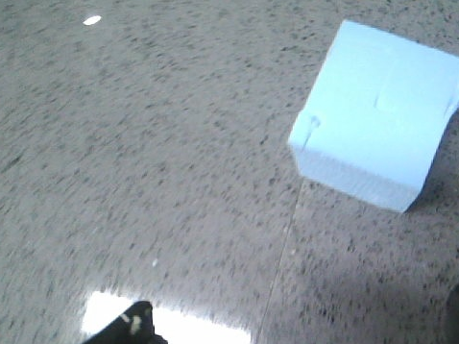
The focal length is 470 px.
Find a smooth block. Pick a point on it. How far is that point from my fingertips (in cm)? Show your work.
Where the fingertips would meet: pixel (304, 332), depth ≈ 11.7 cm
Smooth block: pixel (386, 94), depth ≈ 20.2 cm
Ahead = object depth − fingertip depth = 20.2 − 11.7 = 8.5 cm
Right of the fingertips ≈ 3.7 cm
Down from the fingertips ≈ -7.8 cm
Distance = √(ahead² + right² + down²) = √(8.5² + 3.7² + (-7.8)²) = 12.1 cm
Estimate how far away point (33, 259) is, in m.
0.264
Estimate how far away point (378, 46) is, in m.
0.207
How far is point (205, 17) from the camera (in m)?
0.284
